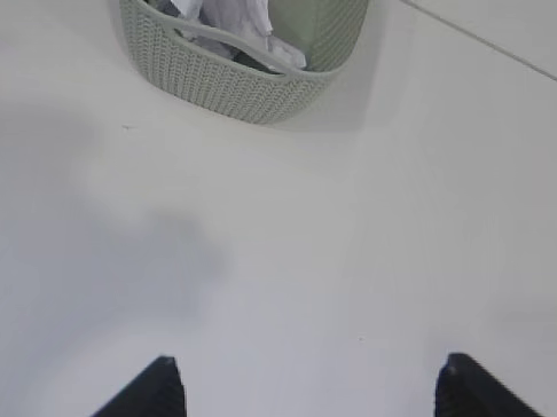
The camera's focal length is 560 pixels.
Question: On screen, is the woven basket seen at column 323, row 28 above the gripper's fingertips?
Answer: Yes

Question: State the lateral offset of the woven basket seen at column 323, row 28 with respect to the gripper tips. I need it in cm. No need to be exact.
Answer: Right by 2 centimetres

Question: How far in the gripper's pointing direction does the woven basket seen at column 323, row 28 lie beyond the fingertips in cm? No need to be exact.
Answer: About 39 centimetres

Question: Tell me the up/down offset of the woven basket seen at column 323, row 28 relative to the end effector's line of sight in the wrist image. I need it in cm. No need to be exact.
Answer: Up by 5 centimetres

